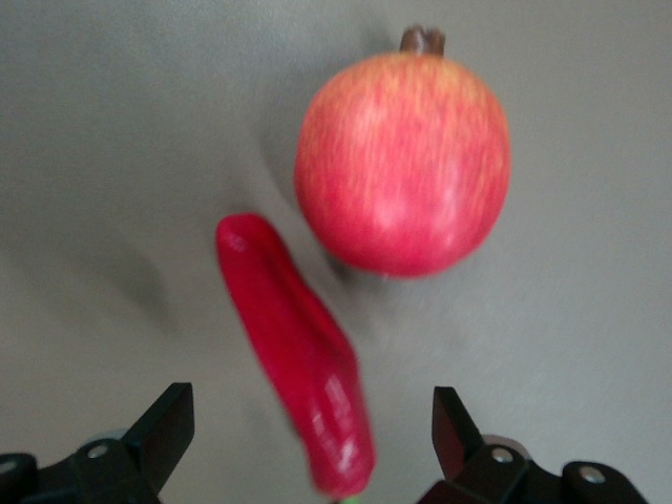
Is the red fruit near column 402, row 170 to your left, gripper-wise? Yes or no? No
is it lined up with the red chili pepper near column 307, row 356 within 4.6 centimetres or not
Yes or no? Yes
